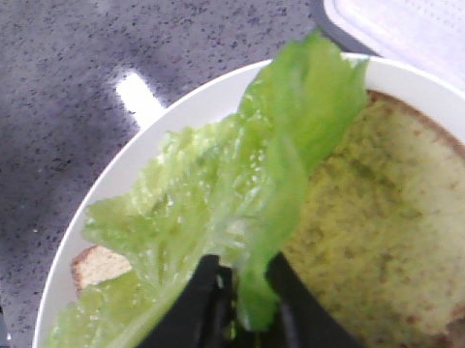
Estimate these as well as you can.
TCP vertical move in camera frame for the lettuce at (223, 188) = up
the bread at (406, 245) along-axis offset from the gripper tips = 0.9 inches
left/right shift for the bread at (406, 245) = right: 1.8 inches
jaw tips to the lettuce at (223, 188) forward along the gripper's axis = 0.7 inches
